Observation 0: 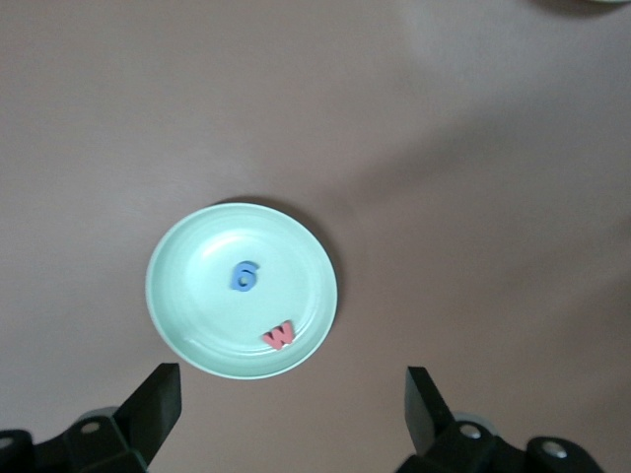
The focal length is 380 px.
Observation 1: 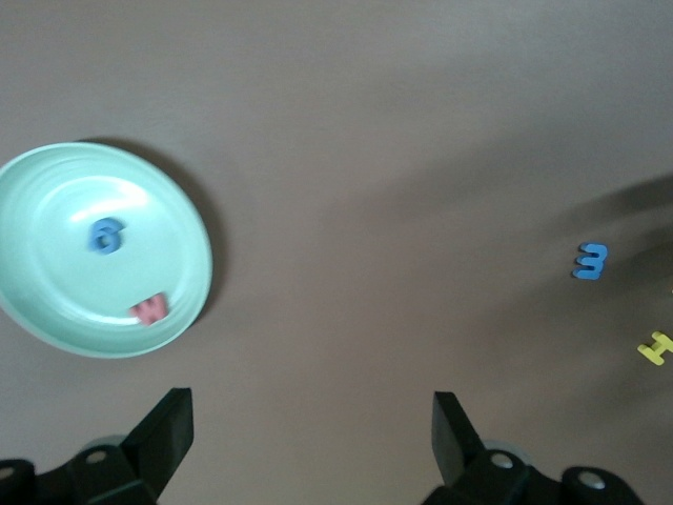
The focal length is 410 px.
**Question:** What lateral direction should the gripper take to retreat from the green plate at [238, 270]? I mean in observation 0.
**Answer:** Right.

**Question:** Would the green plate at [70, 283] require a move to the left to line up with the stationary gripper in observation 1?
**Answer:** Nope.

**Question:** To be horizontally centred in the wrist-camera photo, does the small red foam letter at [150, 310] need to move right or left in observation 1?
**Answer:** Right.

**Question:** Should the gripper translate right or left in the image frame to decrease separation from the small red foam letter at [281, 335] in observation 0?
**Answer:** Left.

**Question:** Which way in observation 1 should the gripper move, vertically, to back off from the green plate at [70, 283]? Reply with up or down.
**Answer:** Down.

